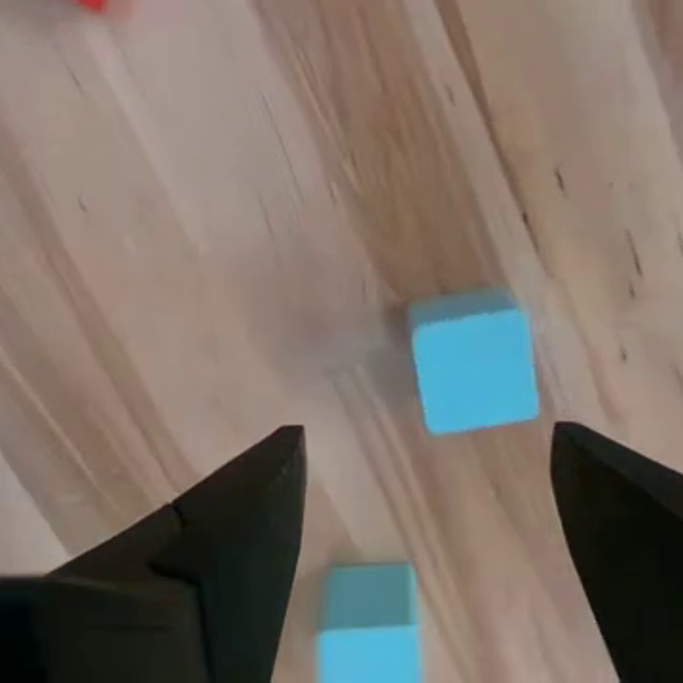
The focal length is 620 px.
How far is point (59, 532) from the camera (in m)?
0.20
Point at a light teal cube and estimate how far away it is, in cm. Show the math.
Location: (369, 647)
Edge pixels: (321, 623), (418, 623)
Apparent size = 418 − 321 = 97 px
Actual size ≈ 2.8 cm
Distance from the camera = focal length × actual size / apparent size = 620 × 2.8 / 97 = 17.9 cm
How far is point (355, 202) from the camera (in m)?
0.18
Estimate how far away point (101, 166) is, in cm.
17.4
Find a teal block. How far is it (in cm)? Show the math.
Location: (469, 329)
Edge pixels: (415, 370), (531, 351)
Apparent size = √((531 − 415)² + (370 − 351)²) = 118 px
Actual size ≈ 2.9 cm
Distance from the camera = focal length × actual size / apparent size = 620 × 2.9 / 118 = 15.2 cm
